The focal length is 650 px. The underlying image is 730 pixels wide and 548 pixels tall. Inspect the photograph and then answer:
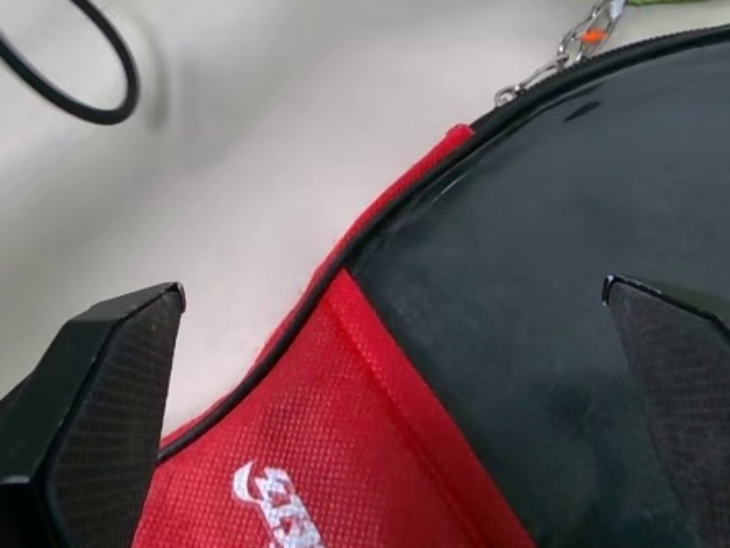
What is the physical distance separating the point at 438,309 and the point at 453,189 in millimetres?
36

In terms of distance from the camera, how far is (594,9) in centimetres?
22.0

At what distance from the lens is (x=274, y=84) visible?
0.236 m

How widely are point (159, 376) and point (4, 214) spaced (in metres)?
0.177

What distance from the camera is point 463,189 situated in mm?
182

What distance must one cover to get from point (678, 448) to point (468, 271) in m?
0.088

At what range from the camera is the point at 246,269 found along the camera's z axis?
0.196 m

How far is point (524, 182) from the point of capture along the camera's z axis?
0.180 metres

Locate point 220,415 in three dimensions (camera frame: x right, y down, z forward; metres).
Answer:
(-0.037, 0.037, 0.168)

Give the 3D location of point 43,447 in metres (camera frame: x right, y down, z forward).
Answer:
(-0.031, 0.017, 0.060)

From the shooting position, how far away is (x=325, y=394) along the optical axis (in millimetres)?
164

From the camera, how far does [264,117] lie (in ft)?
0.749

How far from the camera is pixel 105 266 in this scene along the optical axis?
0.209 metres

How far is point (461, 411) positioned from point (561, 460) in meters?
0.024

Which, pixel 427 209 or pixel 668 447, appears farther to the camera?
pixel 427 209

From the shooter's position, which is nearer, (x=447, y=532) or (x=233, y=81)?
(x=447, y=532)

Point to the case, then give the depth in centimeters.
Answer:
(351, 540), 14.9 centimeters

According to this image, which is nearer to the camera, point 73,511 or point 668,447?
point 73,511
